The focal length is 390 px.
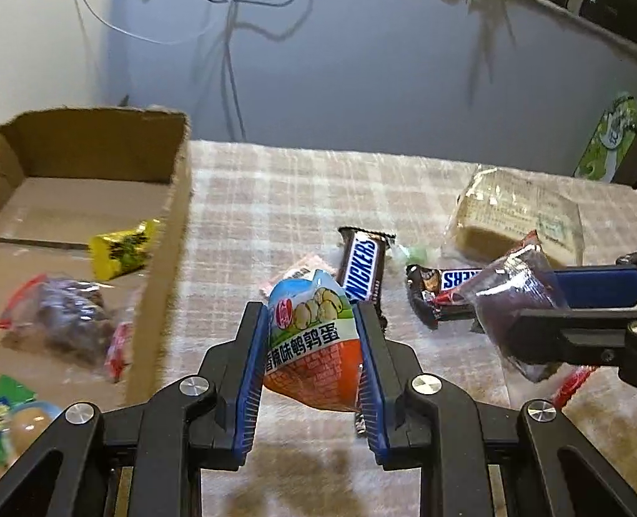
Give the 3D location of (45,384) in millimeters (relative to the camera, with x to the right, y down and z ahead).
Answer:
(-140, 70, 155)

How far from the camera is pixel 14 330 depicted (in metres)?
0.157

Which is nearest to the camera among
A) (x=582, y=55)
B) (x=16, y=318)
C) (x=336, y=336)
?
(x=336, y=336)

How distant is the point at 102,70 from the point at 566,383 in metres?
0.682

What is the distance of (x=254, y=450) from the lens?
163mm

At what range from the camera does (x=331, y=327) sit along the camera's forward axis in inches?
4.08

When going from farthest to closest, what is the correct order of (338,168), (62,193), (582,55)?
(582,55) > (338,168) > (62,193)

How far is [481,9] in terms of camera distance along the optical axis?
1.900ft

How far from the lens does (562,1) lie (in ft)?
3.800

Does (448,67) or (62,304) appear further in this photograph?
(448,67)

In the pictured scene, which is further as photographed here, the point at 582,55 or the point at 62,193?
the point at 582,55

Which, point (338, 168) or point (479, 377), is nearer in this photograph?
point (479, 377)

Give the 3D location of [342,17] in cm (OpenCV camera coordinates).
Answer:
(4.5, -42.6, 58.8)

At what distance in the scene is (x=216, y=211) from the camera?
0.272 meters

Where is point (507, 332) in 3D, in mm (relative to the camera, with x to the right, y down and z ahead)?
(65, 27, 121)

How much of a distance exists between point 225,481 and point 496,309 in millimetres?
136

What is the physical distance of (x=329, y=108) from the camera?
719 millimetres

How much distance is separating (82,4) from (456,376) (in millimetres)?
606

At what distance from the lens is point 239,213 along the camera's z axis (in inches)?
10.76

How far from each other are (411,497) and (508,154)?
34.48 inches

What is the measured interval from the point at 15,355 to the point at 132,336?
11.0 centimetres

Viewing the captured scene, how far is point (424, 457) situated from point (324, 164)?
29.0 centimetres

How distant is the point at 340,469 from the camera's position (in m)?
0.163
